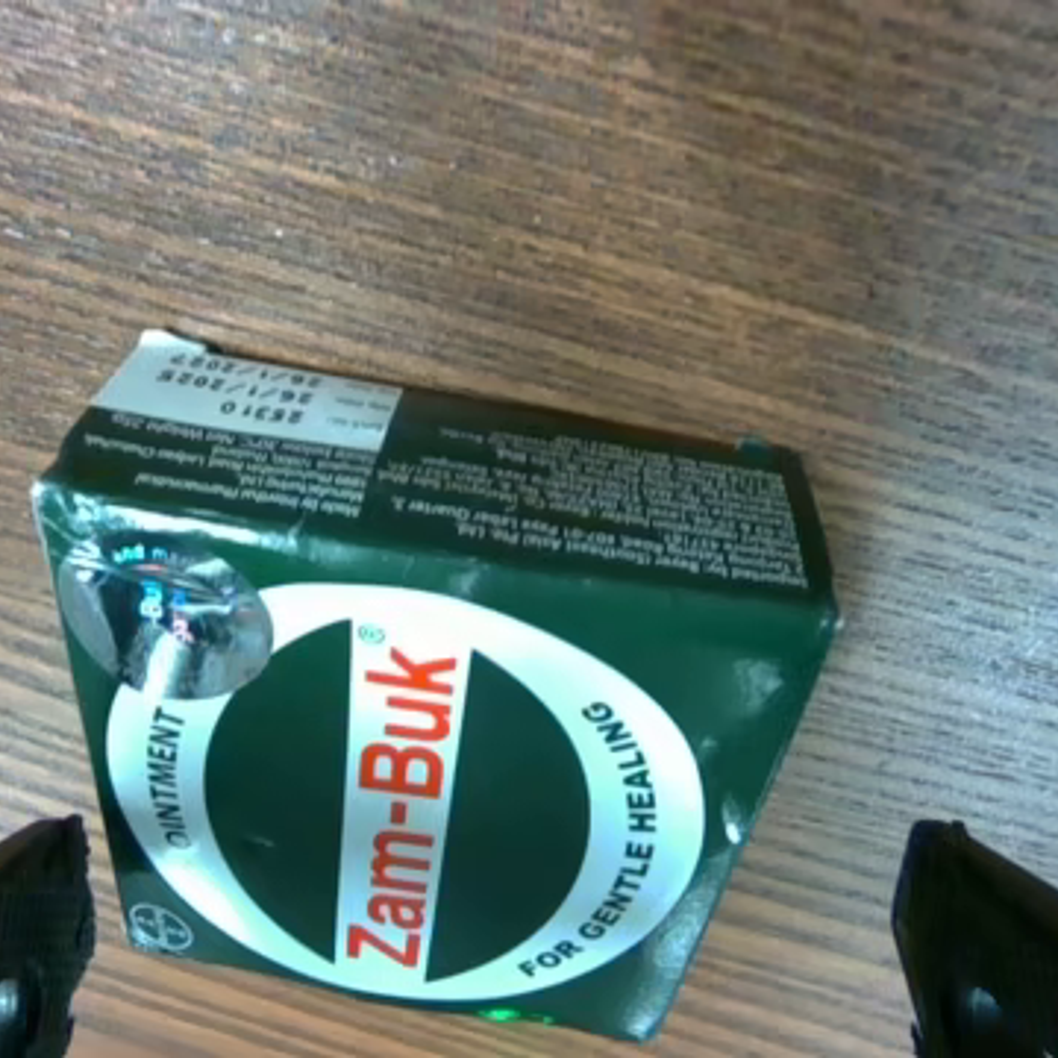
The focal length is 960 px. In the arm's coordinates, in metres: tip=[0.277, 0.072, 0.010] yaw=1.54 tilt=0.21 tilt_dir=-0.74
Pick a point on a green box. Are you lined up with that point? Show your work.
Green box: pixel (448, 612)
Spot straight below the gripper: (488, 868)
Error right in the picture ≈ -0.003 m
Error up in the picture ≈ 0.036 m
Picture right, in the arm's axes = (cos(yaw), sin(yaw)) = (cos(1.54), sin(1.54)) = (0.031, 1.000)
Picture up, in the arm's axes = (-sin(yaw), cos(yaw)) = (-1.000, 0.031)
Move = error right × picture right + error up × picture up = -0.003 × (0.031, 1.000) + 0.036 × (-1.000, 0.031) = (-0.036, -0.002) m
Target = tip + move = (0.277, 0.072) + (-0.036, -0.002) = (0.241, 0.070) m
Length of the move = √((-0.036)² + (-0.002)²) = 0.036 m
Lined up (within 0.02 m)? 0.036 ≥ 0.02, so no
